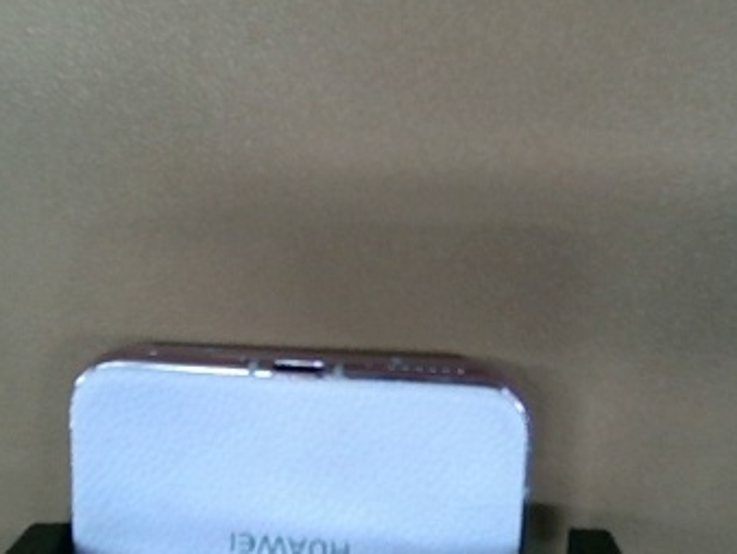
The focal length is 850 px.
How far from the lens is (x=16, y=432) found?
0.501 feet

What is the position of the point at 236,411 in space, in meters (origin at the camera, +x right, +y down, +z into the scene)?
(-0.021, 0.021, 0.137)

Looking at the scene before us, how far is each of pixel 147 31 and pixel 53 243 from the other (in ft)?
0.130

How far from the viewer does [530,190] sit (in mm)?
141

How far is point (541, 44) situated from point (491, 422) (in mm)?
62

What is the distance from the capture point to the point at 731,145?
139 mm

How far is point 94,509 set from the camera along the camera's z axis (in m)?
0.142

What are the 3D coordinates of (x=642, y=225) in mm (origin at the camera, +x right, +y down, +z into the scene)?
(46, -9, 142)

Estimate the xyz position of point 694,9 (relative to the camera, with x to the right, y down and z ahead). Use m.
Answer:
(0.053, -0.044, 0.135)

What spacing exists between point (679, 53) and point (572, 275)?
4.1 cm

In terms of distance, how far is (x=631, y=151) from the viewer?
0.457ft

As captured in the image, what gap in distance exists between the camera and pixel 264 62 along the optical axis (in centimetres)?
13.9

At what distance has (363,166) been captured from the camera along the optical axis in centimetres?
14.1

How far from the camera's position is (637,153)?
0.457ft

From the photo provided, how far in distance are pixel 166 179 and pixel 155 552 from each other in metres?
0.062

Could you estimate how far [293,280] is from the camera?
0.146 meters

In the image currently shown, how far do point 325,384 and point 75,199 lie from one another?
54mm
